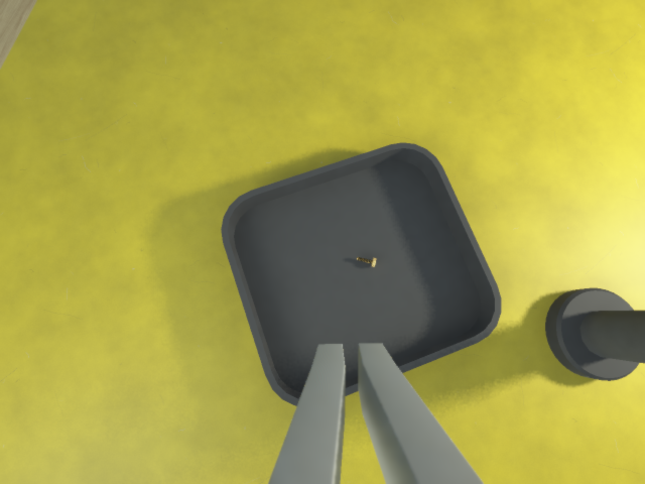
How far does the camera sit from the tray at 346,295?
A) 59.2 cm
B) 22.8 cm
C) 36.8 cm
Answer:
C
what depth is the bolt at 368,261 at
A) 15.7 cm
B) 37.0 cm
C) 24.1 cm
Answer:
B
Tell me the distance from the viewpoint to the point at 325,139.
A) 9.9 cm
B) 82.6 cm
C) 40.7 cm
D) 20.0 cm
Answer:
C
